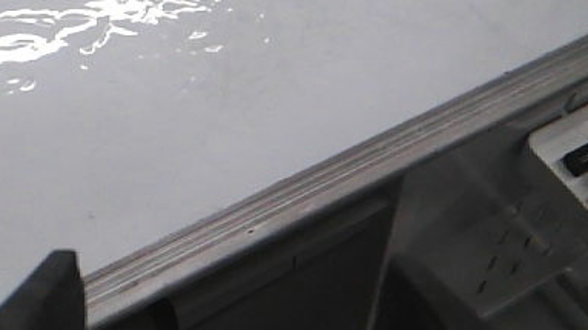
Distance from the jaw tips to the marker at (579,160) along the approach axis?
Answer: 13.9in
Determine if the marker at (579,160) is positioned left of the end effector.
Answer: no
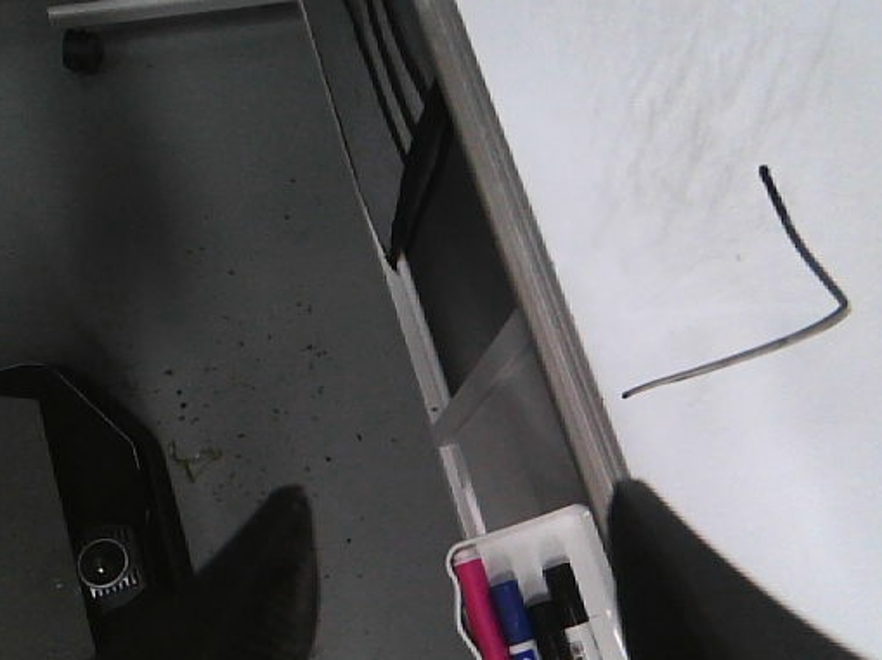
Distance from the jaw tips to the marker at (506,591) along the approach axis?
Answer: 10.6in
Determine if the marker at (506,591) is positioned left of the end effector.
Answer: no
